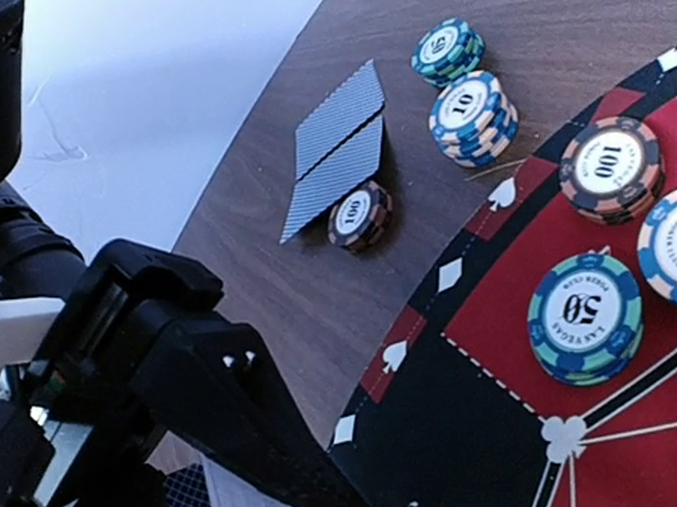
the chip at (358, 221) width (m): 0.038
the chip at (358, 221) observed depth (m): 0.266
